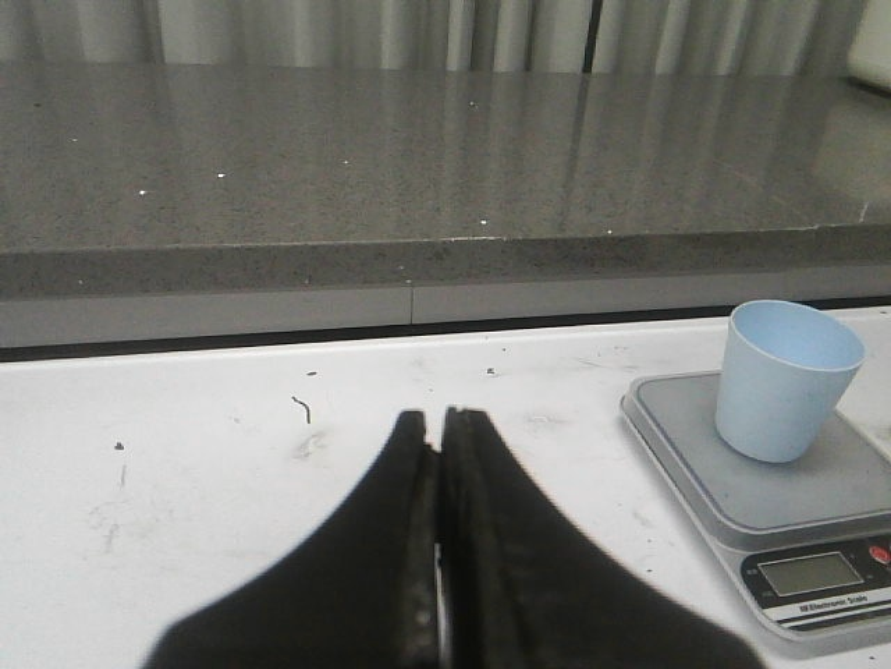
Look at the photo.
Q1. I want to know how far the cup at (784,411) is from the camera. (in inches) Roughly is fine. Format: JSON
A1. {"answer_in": 16}

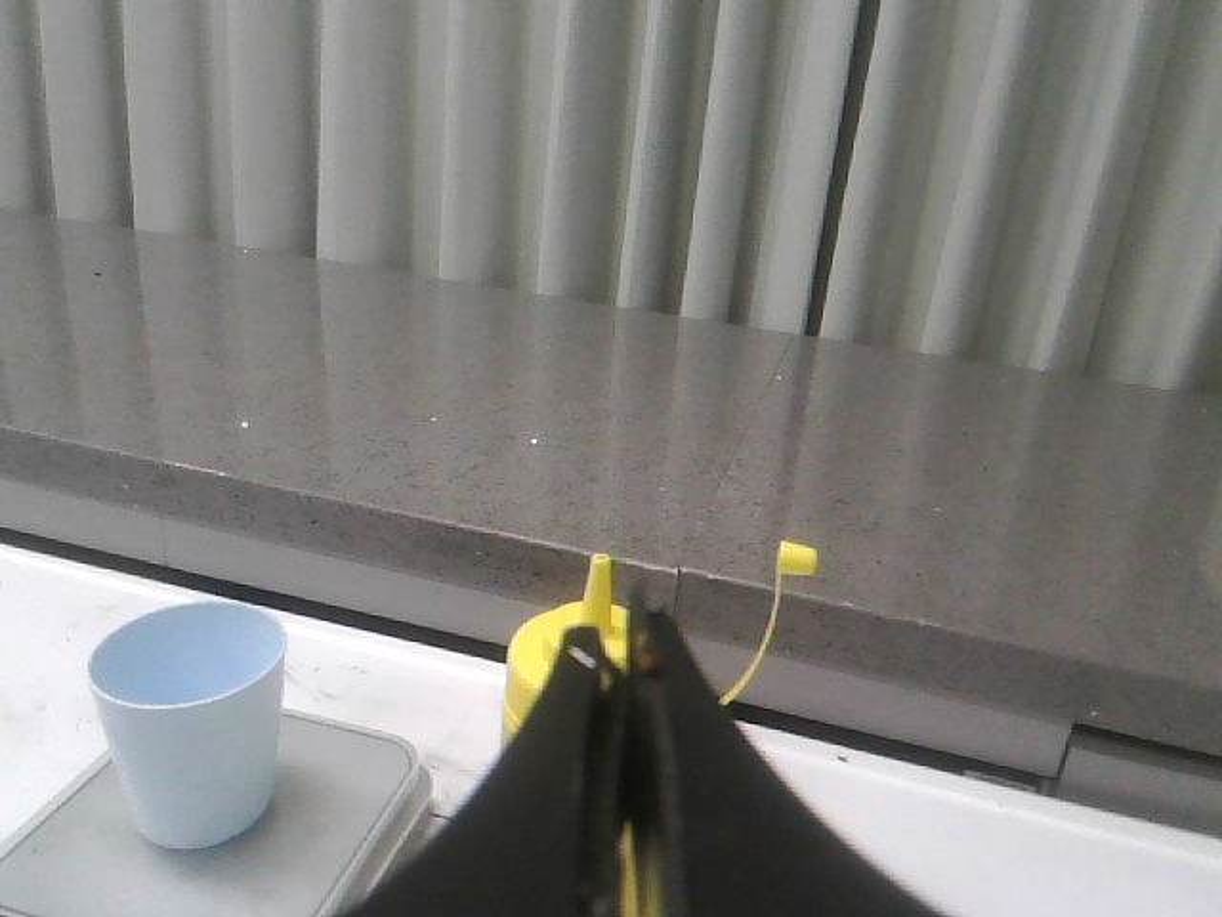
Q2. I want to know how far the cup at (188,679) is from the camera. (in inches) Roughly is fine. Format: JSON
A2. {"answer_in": 16}

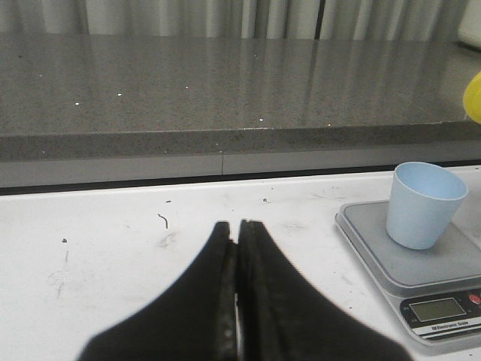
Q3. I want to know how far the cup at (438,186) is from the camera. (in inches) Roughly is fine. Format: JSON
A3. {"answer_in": 17}

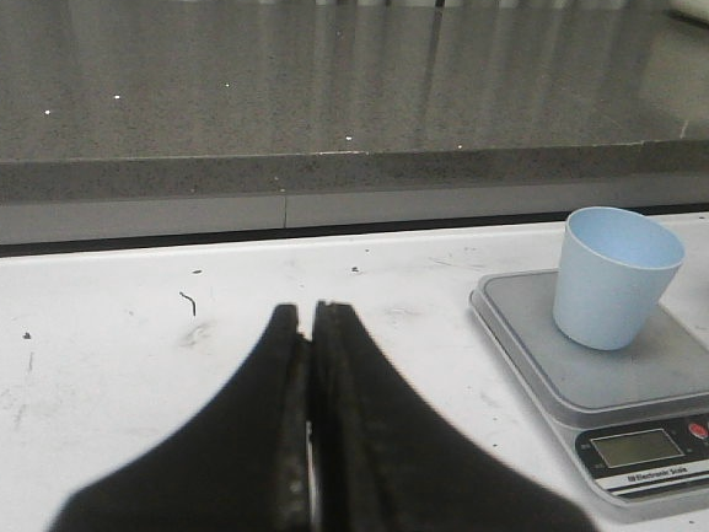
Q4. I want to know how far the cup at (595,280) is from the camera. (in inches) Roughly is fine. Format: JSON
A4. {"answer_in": 16}

